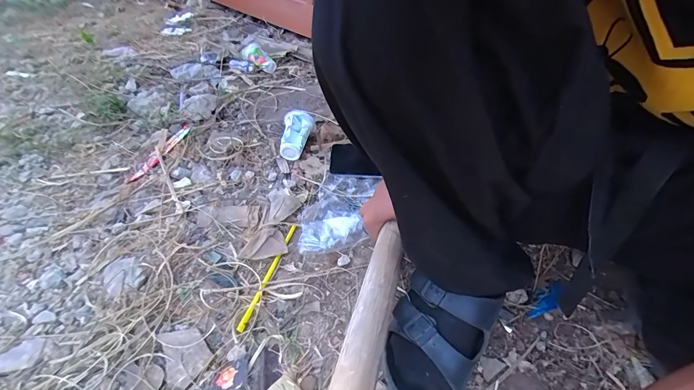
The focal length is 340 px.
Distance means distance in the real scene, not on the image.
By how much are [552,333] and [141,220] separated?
654 mm

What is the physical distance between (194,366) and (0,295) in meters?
0.33

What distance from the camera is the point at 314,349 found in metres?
0.41

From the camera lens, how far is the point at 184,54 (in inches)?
47.76

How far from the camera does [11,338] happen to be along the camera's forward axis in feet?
1.43

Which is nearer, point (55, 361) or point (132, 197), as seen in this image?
point (55, 361)

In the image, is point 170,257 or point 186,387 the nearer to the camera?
point 186,387

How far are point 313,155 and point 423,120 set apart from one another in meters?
0.53

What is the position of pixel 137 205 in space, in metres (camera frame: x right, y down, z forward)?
(-0.380, 0.019, 0.616)

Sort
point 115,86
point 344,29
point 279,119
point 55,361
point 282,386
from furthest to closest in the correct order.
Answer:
point 115,86 → point 279,119 → point 55,361 → point 282,386 → point 344,29

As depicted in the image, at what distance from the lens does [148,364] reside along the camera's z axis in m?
0.40

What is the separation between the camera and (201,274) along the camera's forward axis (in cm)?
50.8

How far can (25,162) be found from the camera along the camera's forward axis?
723 millimetres

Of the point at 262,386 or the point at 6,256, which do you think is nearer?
the point at 262,386

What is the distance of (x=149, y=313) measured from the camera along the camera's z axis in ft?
1.47

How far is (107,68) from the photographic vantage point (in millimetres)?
1128

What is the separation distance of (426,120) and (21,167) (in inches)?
35.33

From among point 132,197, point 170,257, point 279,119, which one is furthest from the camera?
point 279,119

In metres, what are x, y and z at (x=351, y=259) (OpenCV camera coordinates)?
(0.007, 0.098, 0.519)

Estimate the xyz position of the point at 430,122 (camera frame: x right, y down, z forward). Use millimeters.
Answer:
(46, -40, 188)

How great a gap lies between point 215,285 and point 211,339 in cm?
8.1

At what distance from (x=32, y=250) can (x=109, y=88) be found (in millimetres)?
647

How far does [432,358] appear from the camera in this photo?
14.24 inches
